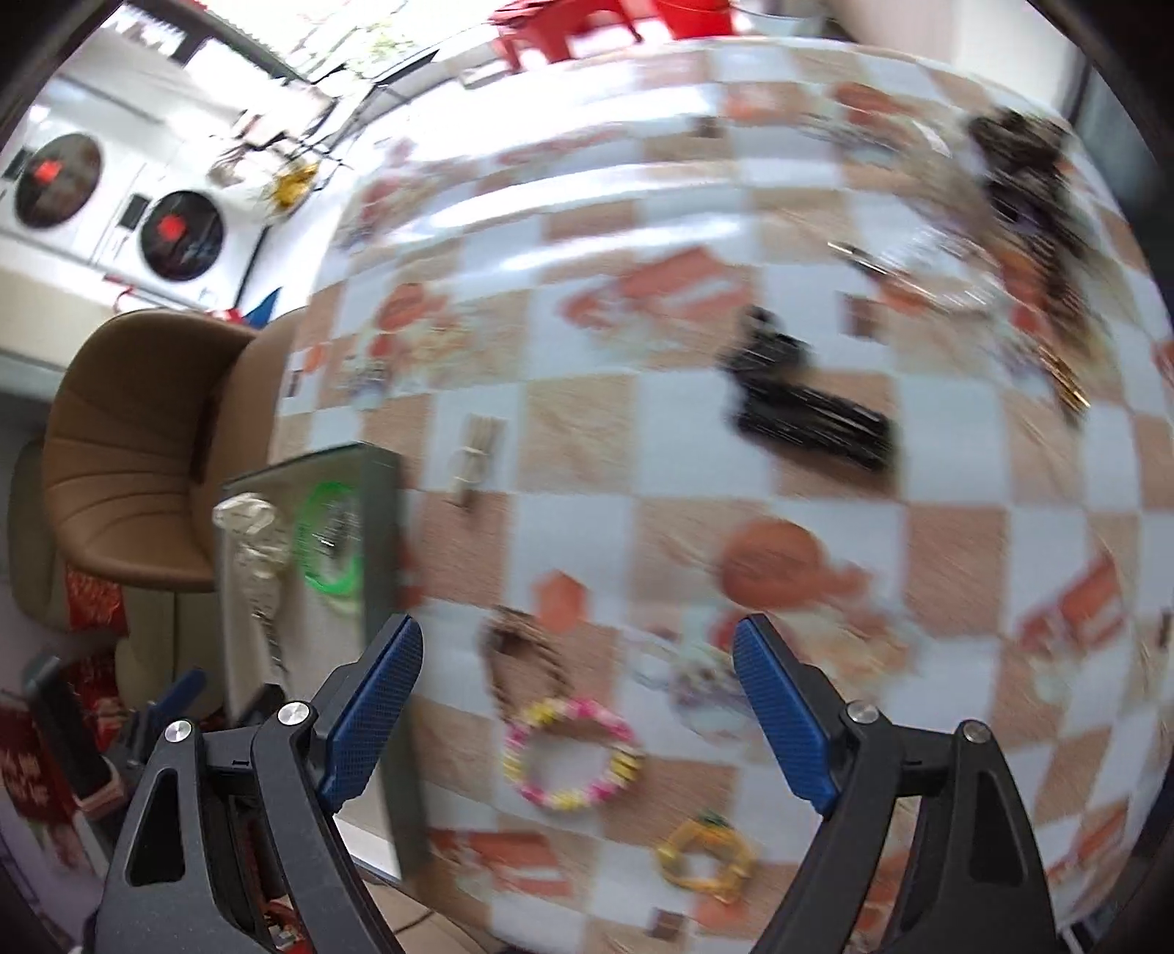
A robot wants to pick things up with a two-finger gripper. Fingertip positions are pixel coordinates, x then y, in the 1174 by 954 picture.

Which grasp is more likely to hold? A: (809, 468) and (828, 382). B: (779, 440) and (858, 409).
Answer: A

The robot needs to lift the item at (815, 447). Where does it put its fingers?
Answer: [[802, 475], [830, 378]]

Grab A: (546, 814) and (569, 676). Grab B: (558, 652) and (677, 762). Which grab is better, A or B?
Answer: A

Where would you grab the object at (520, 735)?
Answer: [[510, 705], [621, 809]]

